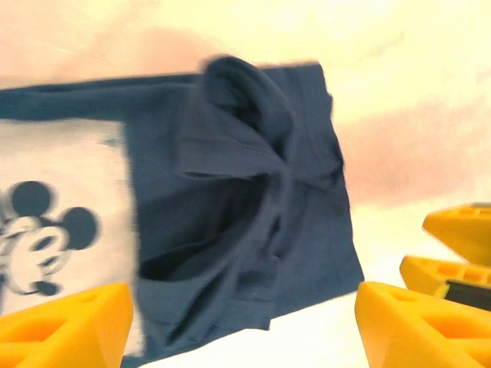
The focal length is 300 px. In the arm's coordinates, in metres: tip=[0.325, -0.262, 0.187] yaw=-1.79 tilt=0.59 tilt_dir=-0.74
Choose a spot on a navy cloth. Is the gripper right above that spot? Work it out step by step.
Navy cloth: pixel (242, 218)
Going straight down, the gripper lands at: (180, 238)
Offset right in the picture ≈ 0.046 m
Offset up in the picture ≈ 0.015 m
Picture right, in the arm's axes = (cos(yaw), sin(yaw)) = (cos(-1.79), sin(-1.79)) = (-0.217, -0.976)
Picture up, in the arm's axes = (-sin(yaw), cos(yaw)) = (0.976, -0.217)
Move = offset right × picture right + offset up × picture up = 0.046 × (-0.217, -0.976) + 0.015 × (0.976, -0.217) = (0.005, -0.048) m
New position = tip + move = (0.325, -0.262) + (0.005, -0.048) = (0.330, -0.310) m
Distance to move = √(0.005² + (-0.048)²) = 0.048 m
Lined up (within 0.02 m)? 0.048 ≥ 0.02, so no
